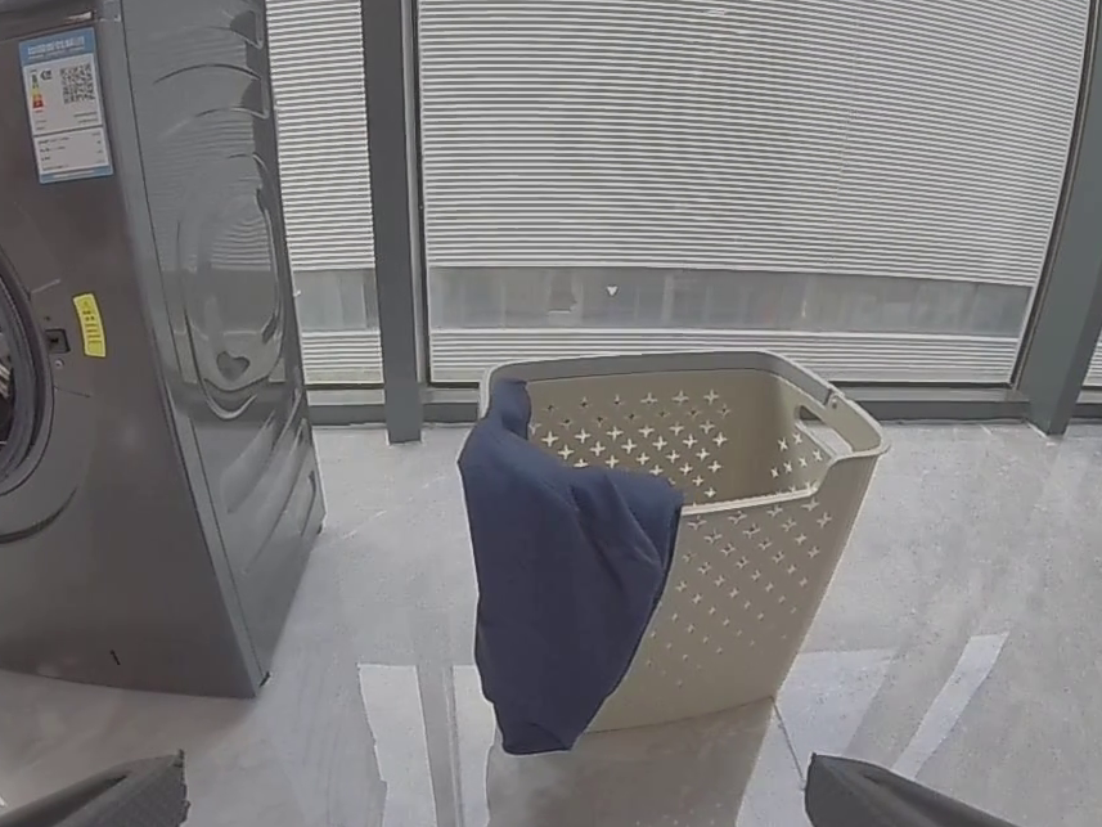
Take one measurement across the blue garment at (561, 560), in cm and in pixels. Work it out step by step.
Physical span ≈ 15.6 cm
Edge pixels: (474, 567), (674, 551)
Apparent span = √((674 - 474)² + (567 - 551)²) = 201 px
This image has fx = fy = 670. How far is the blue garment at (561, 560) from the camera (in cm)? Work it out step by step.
Distance from the camera = focal length × physical span / apparent span = 670 × 15.6 / 201 = 52.0 cm
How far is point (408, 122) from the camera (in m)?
1.032
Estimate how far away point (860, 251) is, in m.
1.269
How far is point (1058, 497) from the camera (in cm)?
106.8
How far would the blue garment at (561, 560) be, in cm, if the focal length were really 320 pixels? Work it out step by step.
Distance from the camera = focal length × physical span / apparent span = 320 × 15.6 / 201 = 24.8 cm
